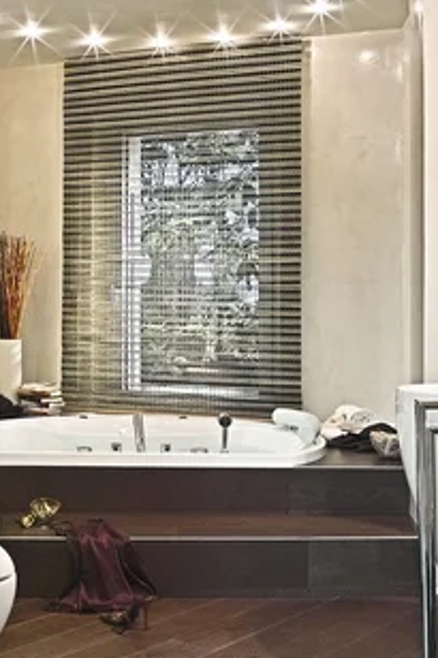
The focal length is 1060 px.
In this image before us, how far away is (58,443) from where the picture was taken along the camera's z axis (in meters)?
5.65

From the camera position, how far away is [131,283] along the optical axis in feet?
21.5

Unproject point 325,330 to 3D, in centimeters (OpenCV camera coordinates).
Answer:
(61, 0, 611)

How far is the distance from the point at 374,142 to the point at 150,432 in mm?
2067

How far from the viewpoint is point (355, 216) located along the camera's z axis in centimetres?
605

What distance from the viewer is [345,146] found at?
19.9ft

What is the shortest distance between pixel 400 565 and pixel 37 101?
4.08m

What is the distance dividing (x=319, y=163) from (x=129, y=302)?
1.46 m

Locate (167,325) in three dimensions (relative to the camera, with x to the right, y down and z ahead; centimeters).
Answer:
(-31, -2, 643)

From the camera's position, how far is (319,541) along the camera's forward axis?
4.00m

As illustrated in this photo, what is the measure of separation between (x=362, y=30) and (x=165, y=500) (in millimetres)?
3080

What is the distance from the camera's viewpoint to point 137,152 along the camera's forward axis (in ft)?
21.5

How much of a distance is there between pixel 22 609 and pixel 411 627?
1.36 metres

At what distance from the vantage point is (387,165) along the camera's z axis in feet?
19.6

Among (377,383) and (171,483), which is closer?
(171,483)

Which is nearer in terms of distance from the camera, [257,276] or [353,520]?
[353,520]

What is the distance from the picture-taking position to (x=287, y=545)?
398cm

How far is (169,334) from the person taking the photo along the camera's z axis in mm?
6427

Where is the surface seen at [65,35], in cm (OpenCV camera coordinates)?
(-91, -174, 618)

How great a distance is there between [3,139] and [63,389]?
1690 millimetres

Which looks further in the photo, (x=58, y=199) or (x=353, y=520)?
(x=58, y=199)
